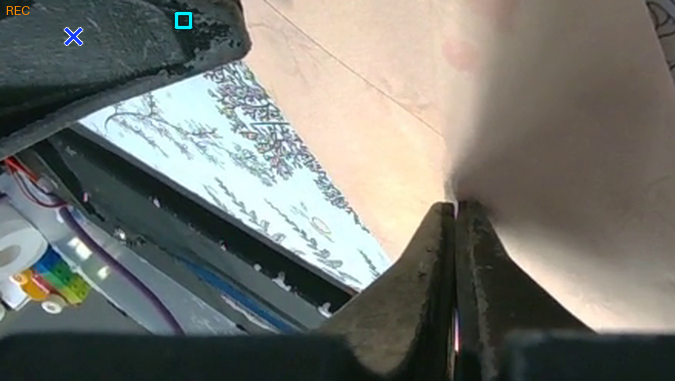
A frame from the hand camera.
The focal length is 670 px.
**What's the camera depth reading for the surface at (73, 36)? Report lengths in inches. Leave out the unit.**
4.6

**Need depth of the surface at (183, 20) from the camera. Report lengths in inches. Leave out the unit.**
4.7

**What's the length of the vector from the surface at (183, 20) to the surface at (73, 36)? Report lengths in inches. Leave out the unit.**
0.7

